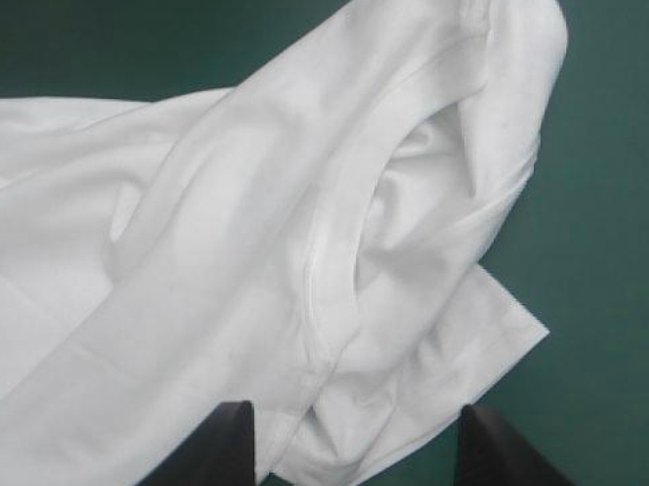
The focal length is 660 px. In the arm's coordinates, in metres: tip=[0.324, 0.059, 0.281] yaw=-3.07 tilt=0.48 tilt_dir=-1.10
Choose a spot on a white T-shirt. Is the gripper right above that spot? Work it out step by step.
White T-shirt: pixel (266, 241)
Spot straight below the gripper: (428, 378)
Error right in the image: about -0.081 m
Error up in the image: about 0.065 m
Image right, in the arm's axes = (cos(yaw), sin(yaw)) = (cos(-3.07), sin(-3.07)) = (-0.997, -0.072)
Image up, in the arm's axes = (-sin(yaw), cos(yaw)) = (0.072, -0.997)
Move = error right * image right + error up * image up = -0.081 * (-0.997, -0.072) + 0.065 * (0.072, -0.997) = (0.085, -0.059) m
Goal = tip + move = (0.324, 0.059) + (0.085, -0.059) = (0.409, 0.000) m
Length of the move = sqrt(0.085^2 + (-0.059)^2) = 0.103 m
Lined up (within 0.02 m)? 0.103 >= 0.02, so no
